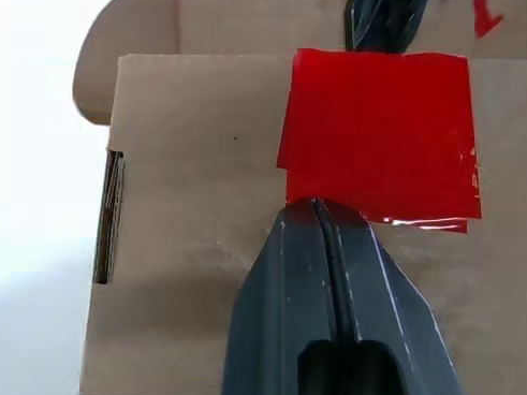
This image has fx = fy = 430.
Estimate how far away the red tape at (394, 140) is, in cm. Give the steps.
True span ≈ 4.8 cm
Edges: (281, 137), (473, 143)
Apparent span = √((473 - 281)² + (143 - 137)²) = 192 px
Depth = focal length · true span / apparent span = 430 · 4.8 / 192 = 10.8 cm
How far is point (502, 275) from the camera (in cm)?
9.7
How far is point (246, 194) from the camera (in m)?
0.102
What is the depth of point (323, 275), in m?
0.066
